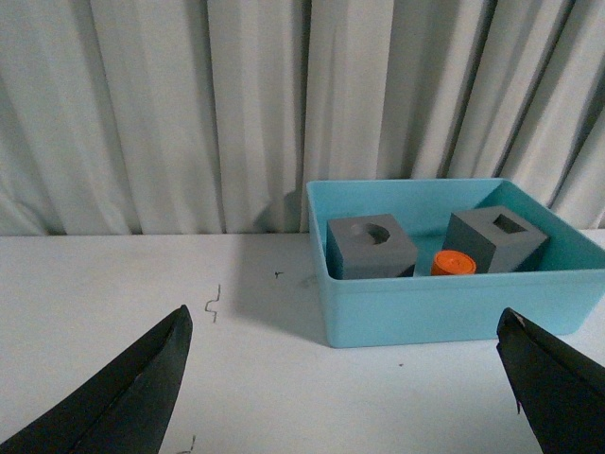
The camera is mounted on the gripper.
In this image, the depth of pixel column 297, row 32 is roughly 0.46 m.
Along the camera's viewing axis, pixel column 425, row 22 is 0.48 m out.
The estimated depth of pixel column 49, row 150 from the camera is 0.51 m.
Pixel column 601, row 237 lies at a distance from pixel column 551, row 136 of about 0.23 m.
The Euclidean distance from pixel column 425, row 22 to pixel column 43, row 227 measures 0.65 m.
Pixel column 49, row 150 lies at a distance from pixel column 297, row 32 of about 0.37 m.
